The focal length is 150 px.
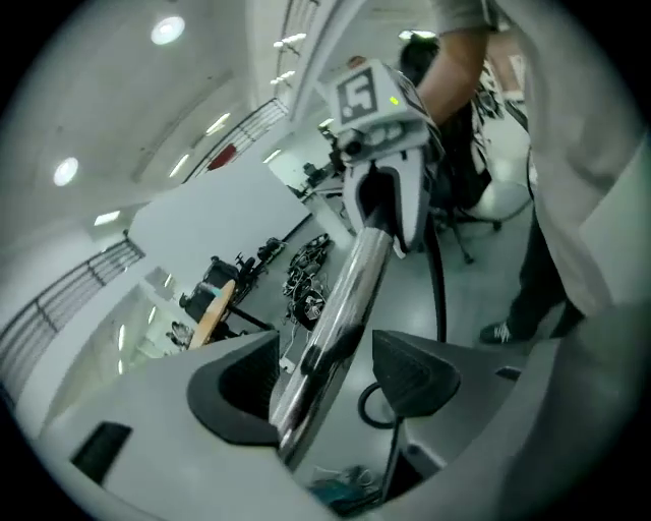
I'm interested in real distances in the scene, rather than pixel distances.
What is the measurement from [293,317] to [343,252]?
99.8 cm

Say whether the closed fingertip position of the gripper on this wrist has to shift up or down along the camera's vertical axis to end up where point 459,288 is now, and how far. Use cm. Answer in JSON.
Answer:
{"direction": "down", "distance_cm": 14.4}

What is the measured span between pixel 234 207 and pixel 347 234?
2929 millimetres

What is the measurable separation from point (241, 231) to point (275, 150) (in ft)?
12.729

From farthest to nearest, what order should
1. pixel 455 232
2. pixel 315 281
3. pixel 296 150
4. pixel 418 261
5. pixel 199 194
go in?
pixel 296 150 > pixel 199 194 > pixel 315 281 > pixel 418 261 > pixel 455 232

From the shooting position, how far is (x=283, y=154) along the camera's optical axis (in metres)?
5.295

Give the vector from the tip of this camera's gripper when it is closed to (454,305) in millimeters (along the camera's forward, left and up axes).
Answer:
(638, -771, -241)

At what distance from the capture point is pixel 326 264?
6.630 ft

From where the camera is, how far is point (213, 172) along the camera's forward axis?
2.945 meters

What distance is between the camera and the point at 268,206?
3647 mm

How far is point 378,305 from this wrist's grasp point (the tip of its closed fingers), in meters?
1.139

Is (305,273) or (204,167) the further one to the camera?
(204,167)

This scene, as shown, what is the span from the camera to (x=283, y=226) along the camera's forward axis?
3.895 meters

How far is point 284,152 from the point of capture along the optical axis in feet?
17.344

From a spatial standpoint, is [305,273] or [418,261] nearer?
[418,261]

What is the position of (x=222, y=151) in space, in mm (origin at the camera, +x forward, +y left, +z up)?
(3967, 3436, 3555)

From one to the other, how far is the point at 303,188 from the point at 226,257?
404.0 cm

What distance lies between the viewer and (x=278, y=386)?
1164mm

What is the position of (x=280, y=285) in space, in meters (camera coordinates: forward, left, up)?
(2.513, 0.756, -0.476)

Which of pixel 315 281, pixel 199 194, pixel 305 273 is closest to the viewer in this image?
pixel 315 281

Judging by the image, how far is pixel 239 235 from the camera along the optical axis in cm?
353.8

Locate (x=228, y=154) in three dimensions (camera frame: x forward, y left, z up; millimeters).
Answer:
(4071, 3230, 3450)

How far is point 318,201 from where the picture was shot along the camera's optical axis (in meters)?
4.542

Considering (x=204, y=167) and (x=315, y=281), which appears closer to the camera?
(x=315, y=281)

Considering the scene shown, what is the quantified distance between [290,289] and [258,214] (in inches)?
99.37

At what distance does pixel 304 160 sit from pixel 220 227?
4.330 meters

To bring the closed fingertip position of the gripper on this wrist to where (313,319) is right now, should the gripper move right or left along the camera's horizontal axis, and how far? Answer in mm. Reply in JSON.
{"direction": "left", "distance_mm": 111}
